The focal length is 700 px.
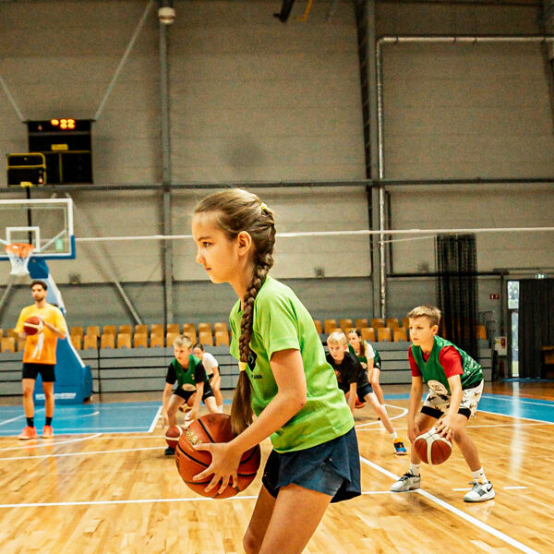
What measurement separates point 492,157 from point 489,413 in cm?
910

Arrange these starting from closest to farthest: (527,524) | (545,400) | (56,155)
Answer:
(527,524)
(545,400)
(56,155)

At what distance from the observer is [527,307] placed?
693 inches

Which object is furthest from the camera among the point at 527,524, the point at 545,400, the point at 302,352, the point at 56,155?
the point at 56,155

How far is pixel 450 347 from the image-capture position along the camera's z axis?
4648 millimetres

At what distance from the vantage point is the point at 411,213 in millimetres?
17203

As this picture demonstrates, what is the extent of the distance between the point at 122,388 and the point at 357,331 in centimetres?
798

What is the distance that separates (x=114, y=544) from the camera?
13.0 ft

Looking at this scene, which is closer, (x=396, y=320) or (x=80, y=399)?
(x=80, y=399)

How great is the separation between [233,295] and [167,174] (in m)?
3.33

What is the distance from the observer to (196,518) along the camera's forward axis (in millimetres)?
4516

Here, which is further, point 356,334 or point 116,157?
point 116,157

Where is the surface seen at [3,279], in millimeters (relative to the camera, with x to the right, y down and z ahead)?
(-6453, 54, 16469)

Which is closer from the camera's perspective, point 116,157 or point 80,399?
point 80,399

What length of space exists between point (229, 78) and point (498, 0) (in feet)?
23.7

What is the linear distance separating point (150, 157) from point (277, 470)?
1559 cm

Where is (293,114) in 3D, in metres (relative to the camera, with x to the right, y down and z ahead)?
(0.40, -3.98, 17.17)

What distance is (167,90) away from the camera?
16.8 metres

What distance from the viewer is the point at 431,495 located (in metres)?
5.03

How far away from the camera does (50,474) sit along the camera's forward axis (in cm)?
618

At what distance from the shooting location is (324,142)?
1720 cm

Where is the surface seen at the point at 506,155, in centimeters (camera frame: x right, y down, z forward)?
(576, -305, 1755)

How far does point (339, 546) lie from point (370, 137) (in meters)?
13.9
